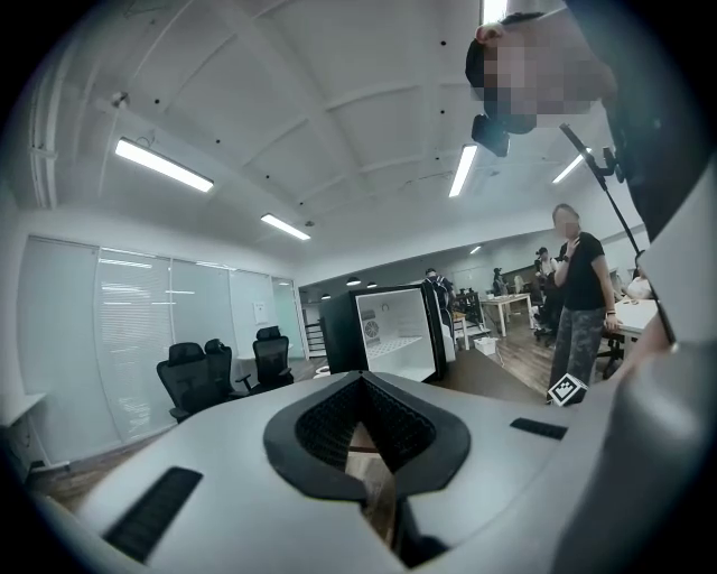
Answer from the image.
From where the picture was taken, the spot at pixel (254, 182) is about 2.4 m away.
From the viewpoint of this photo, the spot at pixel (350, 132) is 2.1 m away.
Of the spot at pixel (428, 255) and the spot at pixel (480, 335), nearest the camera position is the spot at pixel (480, 335).
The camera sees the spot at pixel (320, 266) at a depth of 4.5 m.
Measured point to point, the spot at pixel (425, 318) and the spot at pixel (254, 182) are 3.3 m apart.
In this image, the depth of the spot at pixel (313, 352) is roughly 4.7 m.
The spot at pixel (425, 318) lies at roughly 0.8 m from the camera.
